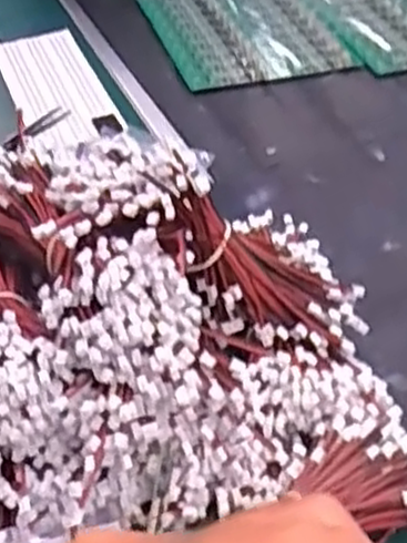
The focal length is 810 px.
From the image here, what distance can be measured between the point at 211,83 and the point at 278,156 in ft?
0.392

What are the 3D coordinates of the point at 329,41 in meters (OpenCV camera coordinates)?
(0.122, -0.221, 0.770)

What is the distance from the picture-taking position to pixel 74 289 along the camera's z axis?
1.258 feet

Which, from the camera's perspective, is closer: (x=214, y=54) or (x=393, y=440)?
(x=393, y=440)

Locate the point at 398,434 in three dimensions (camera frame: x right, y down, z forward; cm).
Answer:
(9.9, 8.3, 43.3)

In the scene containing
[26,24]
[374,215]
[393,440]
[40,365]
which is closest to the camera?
[40,365]

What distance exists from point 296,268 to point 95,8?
0.485 meters

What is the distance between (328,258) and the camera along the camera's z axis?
57.2 cm

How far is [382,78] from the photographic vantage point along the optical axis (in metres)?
0.751

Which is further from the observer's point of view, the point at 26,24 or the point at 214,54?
the point at 26,24

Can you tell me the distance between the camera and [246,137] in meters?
0.688

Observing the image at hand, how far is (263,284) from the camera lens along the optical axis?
0.472 metres

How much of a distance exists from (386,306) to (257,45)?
30.5 cm

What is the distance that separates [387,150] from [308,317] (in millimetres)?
248

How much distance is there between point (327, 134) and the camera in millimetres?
680

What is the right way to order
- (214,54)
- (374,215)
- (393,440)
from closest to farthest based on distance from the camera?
(393,440) → (374,215) → (214,54)

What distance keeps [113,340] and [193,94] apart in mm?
390

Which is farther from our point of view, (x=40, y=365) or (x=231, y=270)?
(x=231, y=270)

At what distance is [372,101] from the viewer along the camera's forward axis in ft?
2.364

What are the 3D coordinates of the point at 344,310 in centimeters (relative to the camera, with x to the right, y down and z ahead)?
(8.1, 2.2, 47.9)

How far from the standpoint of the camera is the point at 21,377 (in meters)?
0.393

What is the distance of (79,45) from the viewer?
2.554 feet

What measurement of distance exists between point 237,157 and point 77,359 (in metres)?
0.322
